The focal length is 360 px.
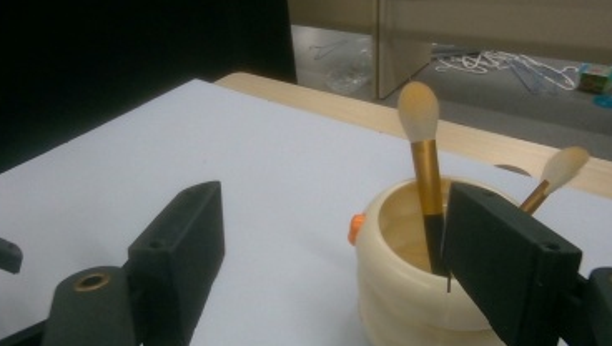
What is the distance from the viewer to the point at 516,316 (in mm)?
72

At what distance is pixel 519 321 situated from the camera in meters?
0.071

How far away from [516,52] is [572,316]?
5.346 feet

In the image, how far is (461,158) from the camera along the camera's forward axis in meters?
0.408

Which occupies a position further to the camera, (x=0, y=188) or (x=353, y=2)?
(x=353, y=2)

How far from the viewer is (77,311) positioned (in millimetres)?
55

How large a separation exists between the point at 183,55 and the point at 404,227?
38.80 inches

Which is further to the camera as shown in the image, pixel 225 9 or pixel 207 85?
pixel 225 9

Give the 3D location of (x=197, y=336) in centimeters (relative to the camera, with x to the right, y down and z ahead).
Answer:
(-8.3, 12.5, 27.0)

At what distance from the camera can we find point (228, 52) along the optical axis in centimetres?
118.7

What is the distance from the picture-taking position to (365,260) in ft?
0.665

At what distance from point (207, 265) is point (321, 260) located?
0.240 m

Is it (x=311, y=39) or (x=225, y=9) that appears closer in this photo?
(x=225, y=9)

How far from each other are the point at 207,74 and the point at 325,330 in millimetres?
1027

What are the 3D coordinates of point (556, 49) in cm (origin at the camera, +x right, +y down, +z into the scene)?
(91.4, -45.3, 133.4)

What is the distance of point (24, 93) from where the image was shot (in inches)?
30.18

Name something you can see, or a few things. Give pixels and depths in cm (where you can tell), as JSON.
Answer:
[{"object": "smaller brush", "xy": [557, 175]}, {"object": "holder", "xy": [414, 313], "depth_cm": 18.6}, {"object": "larger brush", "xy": [421, 155], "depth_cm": 22.4}]

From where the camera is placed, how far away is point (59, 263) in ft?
1.131
